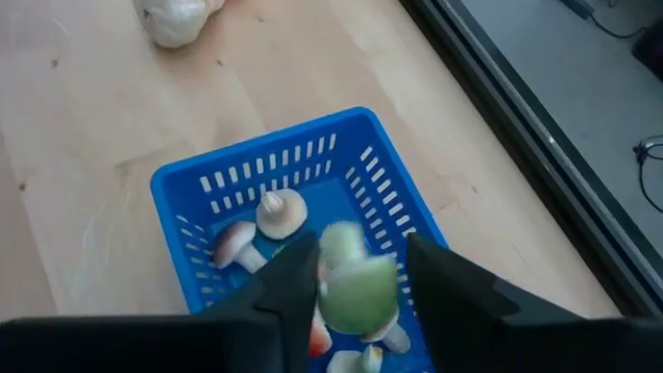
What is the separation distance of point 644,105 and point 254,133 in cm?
205.7

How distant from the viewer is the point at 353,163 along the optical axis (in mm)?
199

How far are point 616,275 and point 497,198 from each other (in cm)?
9.0

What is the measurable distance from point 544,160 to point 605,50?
1.980 metres

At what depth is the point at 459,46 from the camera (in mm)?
265

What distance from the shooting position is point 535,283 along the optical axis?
0.224m

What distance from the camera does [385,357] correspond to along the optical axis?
0.178 m

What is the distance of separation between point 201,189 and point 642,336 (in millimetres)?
163

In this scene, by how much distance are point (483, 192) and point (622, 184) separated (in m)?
1.565

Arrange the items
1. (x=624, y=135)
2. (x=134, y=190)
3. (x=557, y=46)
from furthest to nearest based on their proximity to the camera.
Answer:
(x=557, y=46) → (x=624, y=135) → (x=134, y=190)

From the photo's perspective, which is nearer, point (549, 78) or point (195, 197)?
point (195, 197)

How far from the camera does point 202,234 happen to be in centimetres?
17.6

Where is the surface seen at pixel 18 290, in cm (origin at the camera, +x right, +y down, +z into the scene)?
(-15.8, 5.2, 16.9)

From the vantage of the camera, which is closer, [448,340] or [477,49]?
[448,340]

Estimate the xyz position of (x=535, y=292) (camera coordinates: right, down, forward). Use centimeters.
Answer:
(13.5, 7.0, 22.1)

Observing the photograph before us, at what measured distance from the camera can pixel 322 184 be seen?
217mm

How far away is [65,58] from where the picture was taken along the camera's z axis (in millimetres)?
218

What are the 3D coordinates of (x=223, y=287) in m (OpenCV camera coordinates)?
(-0.056, 0.052, 0.173)

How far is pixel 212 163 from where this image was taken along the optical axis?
15.4 cm

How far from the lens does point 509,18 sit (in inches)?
63.57

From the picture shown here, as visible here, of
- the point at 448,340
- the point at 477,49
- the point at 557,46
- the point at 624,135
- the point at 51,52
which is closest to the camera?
the point at 448,340

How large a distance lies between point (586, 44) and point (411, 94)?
1.946 meters
